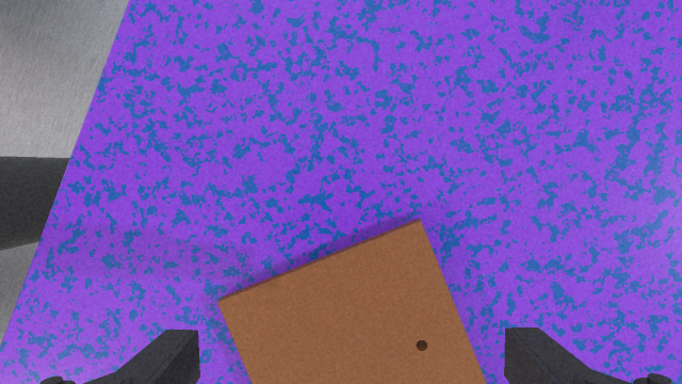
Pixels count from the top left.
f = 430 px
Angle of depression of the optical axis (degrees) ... 86°
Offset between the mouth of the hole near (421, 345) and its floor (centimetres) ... 0.4 cm
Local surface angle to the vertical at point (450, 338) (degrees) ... 90°
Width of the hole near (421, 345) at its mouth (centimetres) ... 0.5 cm
